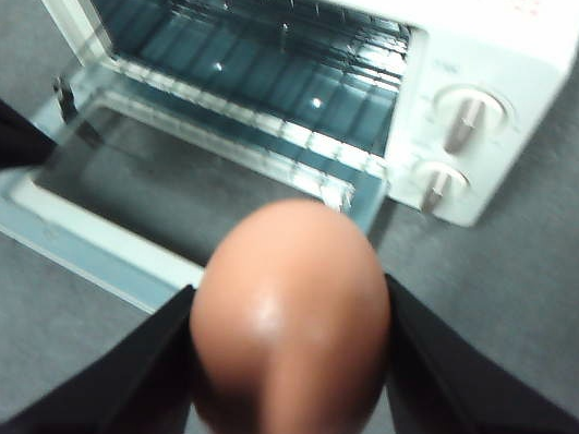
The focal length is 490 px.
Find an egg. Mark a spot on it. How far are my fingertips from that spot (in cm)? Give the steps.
Where the fingertips would meet: pixel (289, 295), depth ≈ 12.3 cm
Egg: pixel (290, 315), depth ≈ 8.8 cm
Forward = object depth - fingertip depth = 8.8 - 12.3 = -3.5 cm
Right of the fingertips ≈ 0.0 cm
Down from the fingertips ≈ -0.5 cm
Total distance = √(forward² + right² + down²) = √((-3.5)² + 0.0² + (-0.5)²) = 3.5 cm
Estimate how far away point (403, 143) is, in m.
0.318
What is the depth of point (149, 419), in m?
0.083
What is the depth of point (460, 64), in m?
0.242
